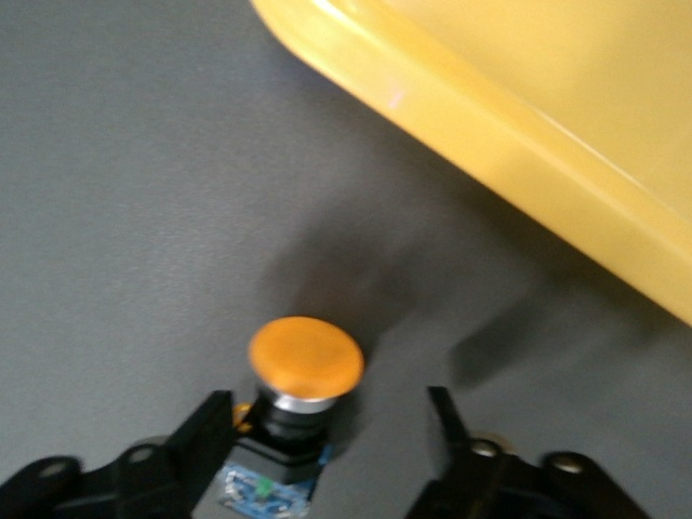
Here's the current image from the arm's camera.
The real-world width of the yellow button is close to 4 cm.
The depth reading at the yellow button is 14 cm.
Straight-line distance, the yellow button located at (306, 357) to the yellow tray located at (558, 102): 11 cm.
